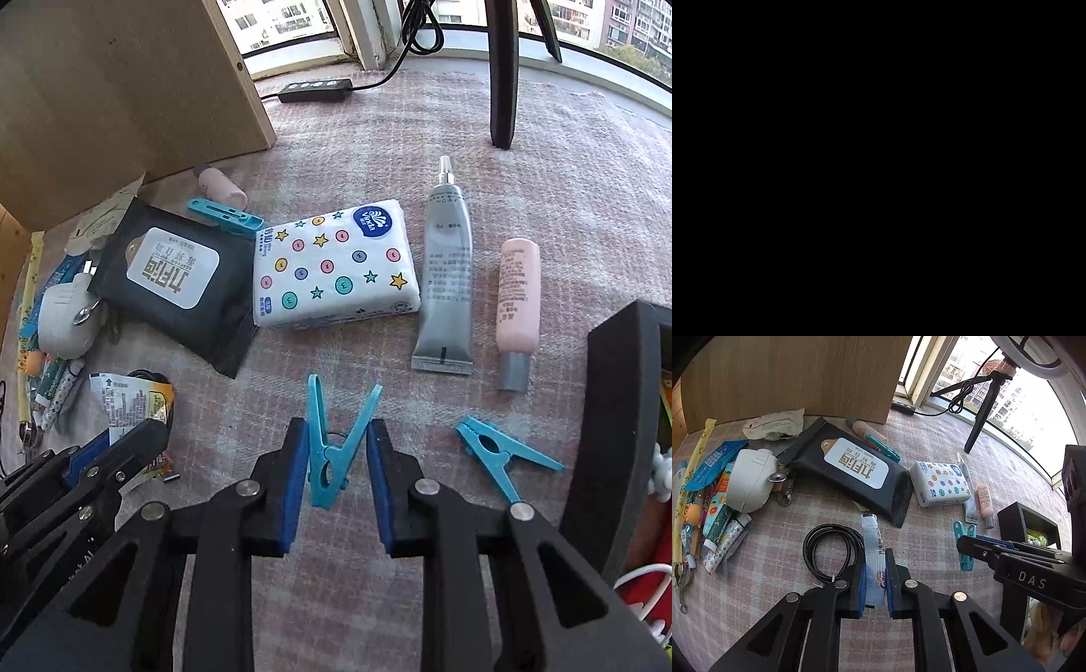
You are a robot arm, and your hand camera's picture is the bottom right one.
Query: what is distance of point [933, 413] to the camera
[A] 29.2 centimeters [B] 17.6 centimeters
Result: A
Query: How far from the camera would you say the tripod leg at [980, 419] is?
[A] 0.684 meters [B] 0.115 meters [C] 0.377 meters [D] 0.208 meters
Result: D
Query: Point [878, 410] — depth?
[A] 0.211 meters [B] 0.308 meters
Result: A
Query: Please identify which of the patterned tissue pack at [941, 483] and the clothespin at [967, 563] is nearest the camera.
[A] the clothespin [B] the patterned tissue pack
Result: A
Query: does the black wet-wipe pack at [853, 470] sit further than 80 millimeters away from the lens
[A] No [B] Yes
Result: B
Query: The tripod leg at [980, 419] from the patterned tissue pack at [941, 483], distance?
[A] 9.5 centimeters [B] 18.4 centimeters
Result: B
